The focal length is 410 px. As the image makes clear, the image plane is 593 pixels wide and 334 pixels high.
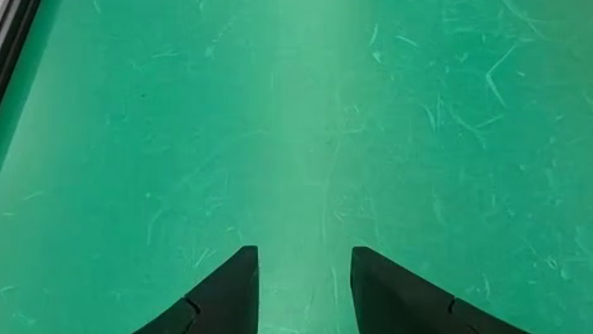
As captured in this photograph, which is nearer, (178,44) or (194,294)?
(194,294)

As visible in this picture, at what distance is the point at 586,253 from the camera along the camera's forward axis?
8.27 inches

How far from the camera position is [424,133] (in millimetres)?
254

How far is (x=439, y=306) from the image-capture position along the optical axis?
0.07m

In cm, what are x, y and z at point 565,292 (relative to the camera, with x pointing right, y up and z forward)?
(13.0, -6.1, 20.3)

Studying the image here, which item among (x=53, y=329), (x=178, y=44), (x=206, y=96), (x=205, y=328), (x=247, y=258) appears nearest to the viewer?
(x=205, y=328)

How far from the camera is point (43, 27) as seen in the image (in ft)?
1.17

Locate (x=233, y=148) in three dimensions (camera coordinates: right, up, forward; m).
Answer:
(-0.042, 0.012, 0.269)

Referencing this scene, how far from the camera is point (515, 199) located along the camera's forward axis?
228 millimetres

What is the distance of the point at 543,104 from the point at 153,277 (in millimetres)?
251

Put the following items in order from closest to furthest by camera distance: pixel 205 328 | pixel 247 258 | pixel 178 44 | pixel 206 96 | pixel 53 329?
1. pixel 205 328
2. pixel 247 258
3. pixel 53 329
4. pixel 206 96
5. pixel 178 44

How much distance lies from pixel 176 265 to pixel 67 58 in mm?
214

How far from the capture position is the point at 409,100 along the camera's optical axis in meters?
0.27

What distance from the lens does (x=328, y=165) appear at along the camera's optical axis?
254 millimetres

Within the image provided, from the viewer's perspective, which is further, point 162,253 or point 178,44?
point 178,44

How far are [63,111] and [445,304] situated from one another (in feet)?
1.05

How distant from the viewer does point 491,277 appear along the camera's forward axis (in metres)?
0.21

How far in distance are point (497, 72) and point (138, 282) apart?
0.837ft

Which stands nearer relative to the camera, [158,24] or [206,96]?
[206,96]

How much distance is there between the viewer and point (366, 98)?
0.893 feet

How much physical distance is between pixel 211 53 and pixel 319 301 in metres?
0.20

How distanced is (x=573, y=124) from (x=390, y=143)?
0.10 m

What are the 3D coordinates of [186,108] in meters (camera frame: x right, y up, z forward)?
(-0.079, 0.042, 0.291)
